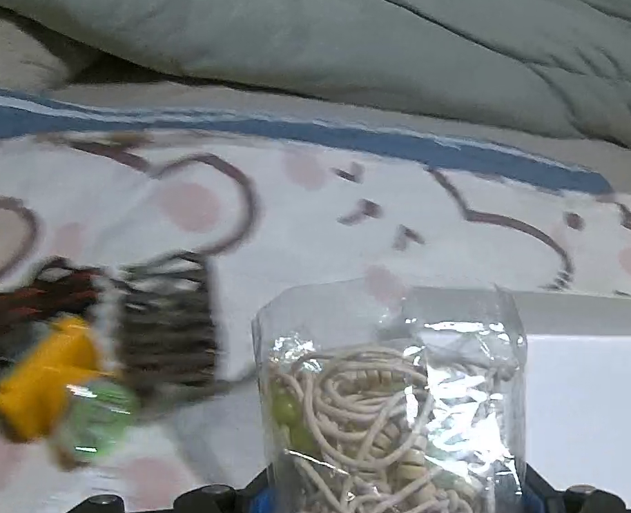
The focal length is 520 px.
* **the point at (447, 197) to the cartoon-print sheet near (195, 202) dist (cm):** 22.8
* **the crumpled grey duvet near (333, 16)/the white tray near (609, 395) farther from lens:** crumpled grey duvet
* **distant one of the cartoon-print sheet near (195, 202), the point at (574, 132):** point at (574, 132)
